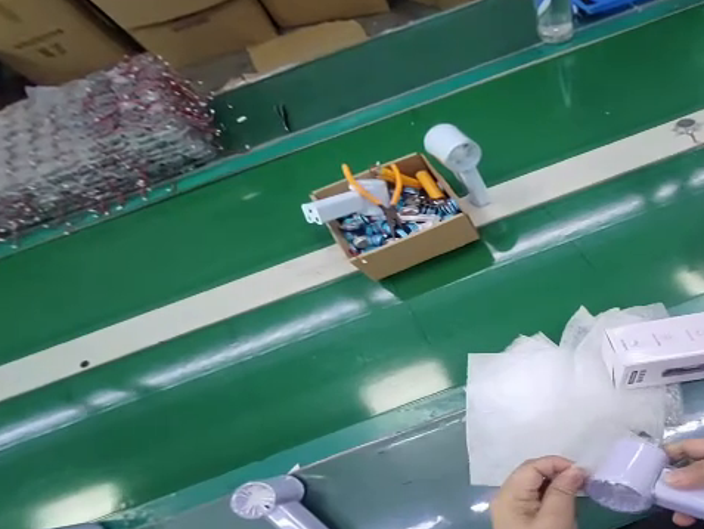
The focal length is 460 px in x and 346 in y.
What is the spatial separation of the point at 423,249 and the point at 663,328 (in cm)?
39.0

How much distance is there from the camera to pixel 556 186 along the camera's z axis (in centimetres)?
73.4

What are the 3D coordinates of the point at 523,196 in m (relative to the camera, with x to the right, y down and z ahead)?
(0.259, -0.150, 0.752)

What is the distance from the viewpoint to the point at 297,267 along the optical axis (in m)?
0.877

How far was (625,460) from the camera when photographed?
0.918ft

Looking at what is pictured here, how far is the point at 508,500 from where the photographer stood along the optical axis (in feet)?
0.933

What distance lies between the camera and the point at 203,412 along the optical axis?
811mm

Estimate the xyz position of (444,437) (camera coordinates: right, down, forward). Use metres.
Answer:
(0.097, 0.284, 0.554)

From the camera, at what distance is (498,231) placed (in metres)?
0.792

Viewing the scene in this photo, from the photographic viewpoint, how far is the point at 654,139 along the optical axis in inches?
27.72

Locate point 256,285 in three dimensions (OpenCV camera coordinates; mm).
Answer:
(-142, 52, 880)

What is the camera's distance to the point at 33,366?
992mm

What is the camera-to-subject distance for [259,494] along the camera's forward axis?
0.579 m
